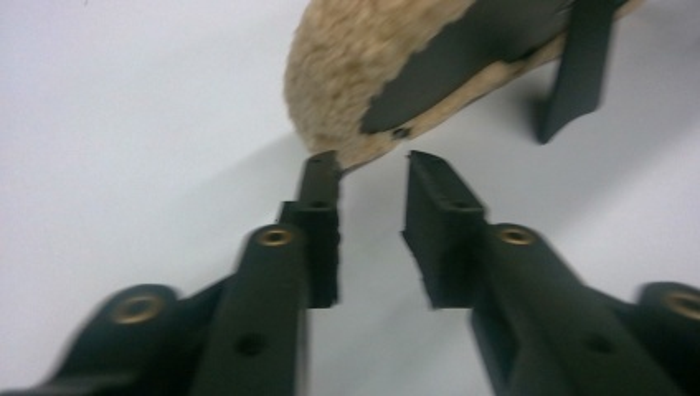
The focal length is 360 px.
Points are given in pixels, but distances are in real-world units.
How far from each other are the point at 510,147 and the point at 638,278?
8.5 centimetres

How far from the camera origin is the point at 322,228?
0.279 ft

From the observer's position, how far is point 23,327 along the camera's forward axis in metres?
0.147

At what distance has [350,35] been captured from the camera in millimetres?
110

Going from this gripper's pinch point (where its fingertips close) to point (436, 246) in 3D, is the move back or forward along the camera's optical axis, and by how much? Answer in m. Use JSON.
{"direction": "back", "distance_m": 0.020}

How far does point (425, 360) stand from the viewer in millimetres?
143

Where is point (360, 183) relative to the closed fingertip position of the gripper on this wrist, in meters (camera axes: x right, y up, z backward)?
(0.001, 0.003, -0.077)

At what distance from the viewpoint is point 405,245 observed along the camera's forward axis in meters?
0.168

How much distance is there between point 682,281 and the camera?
16.1 centimetres

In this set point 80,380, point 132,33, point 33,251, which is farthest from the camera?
point 132,33

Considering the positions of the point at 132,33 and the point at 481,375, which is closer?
the point at 481,375

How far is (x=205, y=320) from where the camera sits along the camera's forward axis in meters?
0.069

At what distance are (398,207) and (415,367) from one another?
0.239 feet

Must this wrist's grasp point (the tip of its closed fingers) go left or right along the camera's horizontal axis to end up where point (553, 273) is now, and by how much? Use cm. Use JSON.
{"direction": "right", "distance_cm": 3.3}

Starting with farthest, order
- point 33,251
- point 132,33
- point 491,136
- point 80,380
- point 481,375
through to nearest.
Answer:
point 132,33, point 491,136, point 33,251, point 481,375, point 80,380

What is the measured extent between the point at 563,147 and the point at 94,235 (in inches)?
9.70

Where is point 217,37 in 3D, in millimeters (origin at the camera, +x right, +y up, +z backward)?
(-91, 111, -244)

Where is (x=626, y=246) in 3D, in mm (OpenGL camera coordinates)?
(132, -23, -169)

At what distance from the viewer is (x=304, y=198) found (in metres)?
0.089

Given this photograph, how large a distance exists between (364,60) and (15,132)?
0.210 metres

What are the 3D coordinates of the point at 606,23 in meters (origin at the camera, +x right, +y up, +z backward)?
(0.123, 0.084, -0.170)

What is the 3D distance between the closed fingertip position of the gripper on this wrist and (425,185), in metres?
0.020

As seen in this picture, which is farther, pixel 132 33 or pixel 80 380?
pixel 132 33

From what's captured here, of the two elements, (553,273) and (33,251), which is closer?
(553,273)

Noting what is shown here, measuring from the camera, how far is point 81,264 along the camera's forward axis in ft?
0.527

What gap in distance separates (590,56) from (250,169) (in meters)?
0.182

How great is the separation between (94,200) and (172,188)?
0.124 ft
